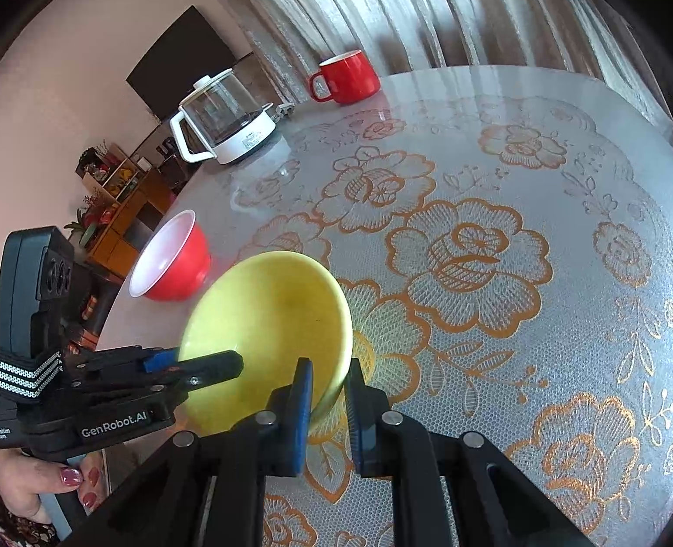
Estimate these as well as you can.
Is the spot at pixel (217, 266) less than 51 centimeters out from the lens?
yep

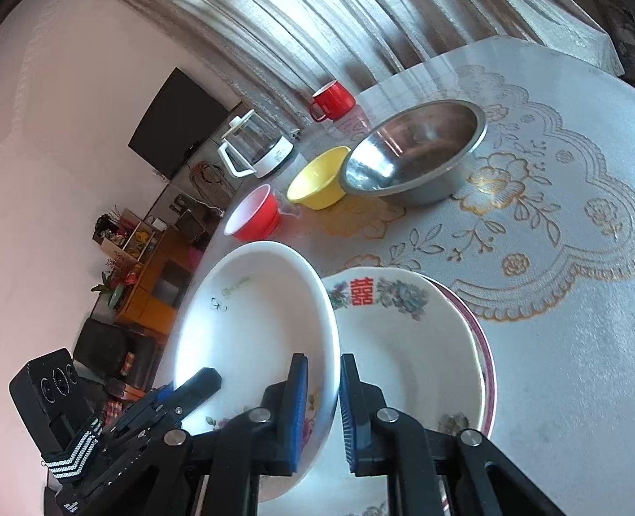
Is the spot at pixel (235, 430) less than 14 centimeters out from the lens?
yep

